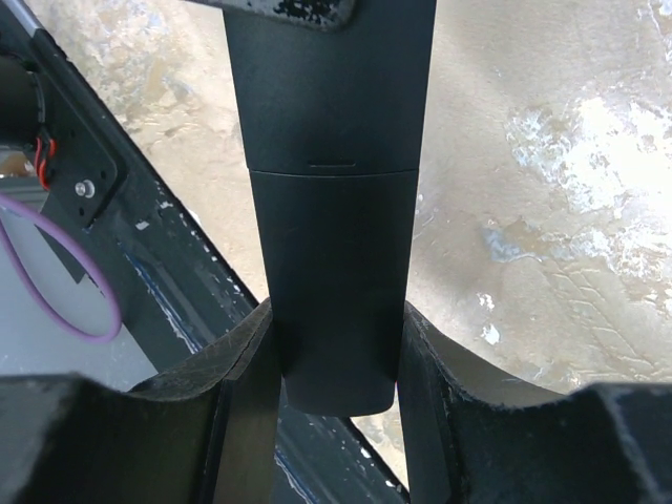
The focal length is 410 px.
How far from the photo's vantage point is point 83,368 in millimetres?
359

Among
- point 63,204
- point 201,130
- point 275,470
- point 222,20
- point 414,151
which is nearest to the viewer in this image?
point 414,151

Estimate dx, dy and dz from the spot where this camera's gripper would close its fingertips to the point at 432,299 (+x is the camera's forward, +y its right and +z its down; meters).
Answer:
(0.076, 0.049, 0.005)

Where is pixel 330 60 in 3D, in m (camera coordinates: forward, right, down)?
(0.084, -0.003, -0.041)

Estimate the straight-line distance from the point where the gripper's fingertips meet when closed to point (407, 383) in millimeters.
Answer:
41

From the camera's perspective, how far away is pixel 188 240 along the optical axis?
0.28 meters

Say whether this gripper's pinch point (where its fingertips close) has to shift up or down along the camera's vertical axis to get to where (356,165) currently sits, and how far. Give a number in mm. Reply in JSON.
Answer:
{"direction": "up", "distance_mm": 40}

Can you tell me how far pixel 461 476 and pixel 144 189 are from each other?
0.29m

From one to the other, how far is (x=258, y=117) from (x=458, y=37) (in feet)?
0.47

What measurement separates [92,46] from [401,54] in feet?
0.97

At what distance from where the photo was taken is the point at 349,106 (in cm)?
9.0

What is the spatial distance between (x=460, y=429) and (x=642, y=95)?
0.576 feet

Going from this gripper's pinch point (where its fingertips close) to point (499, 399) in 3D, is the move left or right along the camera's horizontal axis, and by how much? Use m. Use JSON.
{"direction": "right", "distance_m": 0.027}

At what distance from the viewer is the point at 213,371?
0.08 m

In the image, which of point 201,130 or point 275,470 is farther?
point 275,470

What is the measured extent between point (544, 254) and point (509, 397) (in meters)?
0.15

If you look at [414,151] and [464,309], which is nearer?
[414,151]

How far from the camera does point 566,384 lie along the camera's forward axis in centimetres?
20.5

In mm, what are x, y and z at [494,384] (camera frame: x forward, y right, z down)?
(77, 28, 24)

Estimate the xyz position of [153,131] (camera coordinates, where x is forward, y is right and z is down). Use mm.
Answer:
(281, -130, -87)

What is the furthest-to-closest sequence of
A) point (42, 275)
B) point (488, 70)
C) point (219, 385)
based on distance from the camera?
point (42, 275)
point (488, 70)
point (219, 385)

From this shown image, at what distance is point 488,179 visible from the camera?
200 millimetres

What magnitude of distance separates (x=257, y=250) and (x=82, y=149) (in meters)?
0.16

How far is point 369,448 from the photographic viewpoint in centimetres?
26.1

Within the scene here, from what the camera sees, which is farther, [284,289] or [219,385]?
[284,289]

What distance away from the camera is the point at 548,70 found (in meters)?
0.18

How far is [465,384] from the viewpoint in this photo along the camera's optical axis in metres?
0.08
